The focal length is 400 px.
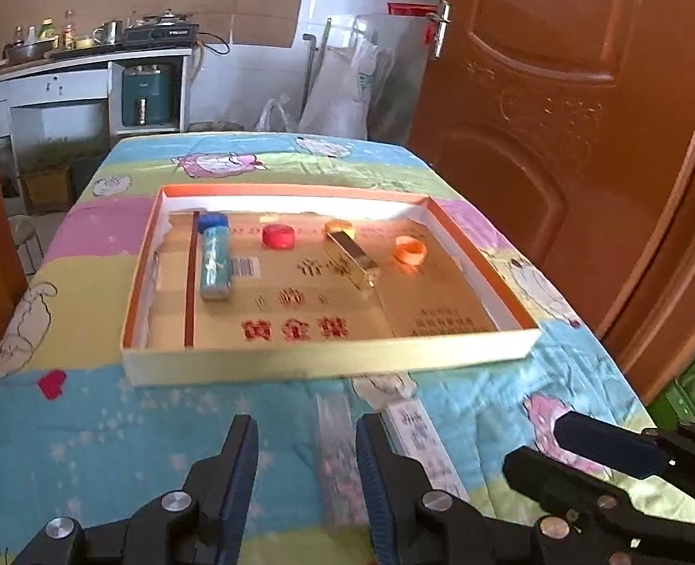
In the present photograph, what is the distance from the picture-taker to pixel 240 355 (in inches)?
8.46

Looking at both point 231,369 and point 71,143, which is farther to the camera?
point 71,143

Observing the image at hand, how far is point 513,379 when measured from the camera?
0.278 meters

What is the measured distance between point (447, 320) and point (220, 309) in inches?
7.20

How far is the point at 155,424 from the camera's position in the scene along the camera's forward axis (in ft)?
0.631

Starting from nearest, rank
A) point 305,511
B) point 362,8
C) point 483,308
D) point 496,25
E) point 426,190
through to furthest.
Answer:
point 305,511, point 483,308, point 426,190, point 496,25, point 362,8

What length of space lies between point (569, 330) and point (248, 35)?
2080mm

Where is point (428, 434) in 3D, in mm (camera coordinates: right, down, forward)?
(49, 88, 217)

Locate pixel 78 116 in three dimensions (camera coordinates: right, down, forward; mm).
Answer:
(-1294, -872, 1496)

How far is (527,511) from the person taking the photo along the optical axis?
0.630 feet

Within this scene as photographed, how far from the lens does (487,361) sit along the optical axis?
28.9cm

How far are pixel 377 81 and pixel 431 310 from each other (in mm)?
1580

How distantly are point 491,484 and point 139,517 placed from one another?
0.208m

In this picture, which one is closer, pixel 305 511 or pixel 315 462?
pixel 305 511

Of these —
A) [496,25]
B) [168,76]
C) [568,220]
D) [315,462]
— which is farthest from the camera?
[168,76]

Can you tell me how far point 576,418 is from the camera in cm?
15.3

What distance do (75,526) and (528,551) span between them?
0.313 ft

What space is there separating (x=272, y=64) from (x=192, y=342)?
6.721 ft

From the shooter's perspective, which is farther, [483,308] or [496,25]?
[496,25]

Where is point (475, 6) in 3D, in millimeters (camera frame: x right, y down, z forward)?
(348, -725, 805)

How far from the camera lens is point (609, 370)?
0.324 m

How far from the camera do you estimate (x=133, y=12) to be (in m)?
1.456

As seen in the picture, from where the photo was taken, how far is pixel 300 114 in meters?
1.943
